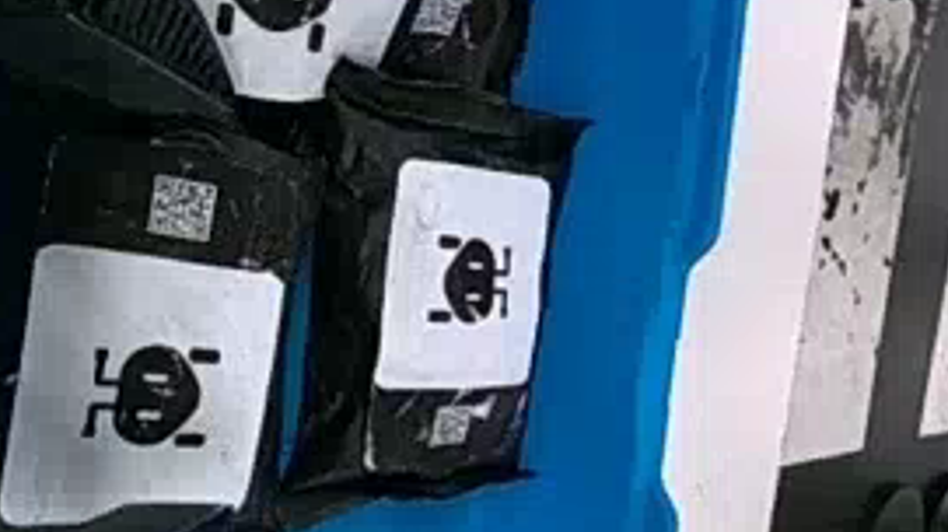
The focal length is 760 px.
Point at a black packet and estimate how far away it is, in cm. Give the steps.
Position in the image: (411, 435)
Edges: (387, 494), (461, 87)
Apparent span = √((461 − 387)² + (494 − 87)²) = 414 px
Physical span ≈ 12.3 cm
Distance = focal length × physical span / apparent span = 760 × 12.3 / 414 = 22.6 cm
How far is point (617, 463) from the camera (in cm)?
24.4
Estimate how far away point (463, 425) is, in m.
0.242
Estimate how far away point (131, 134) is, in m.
0.181
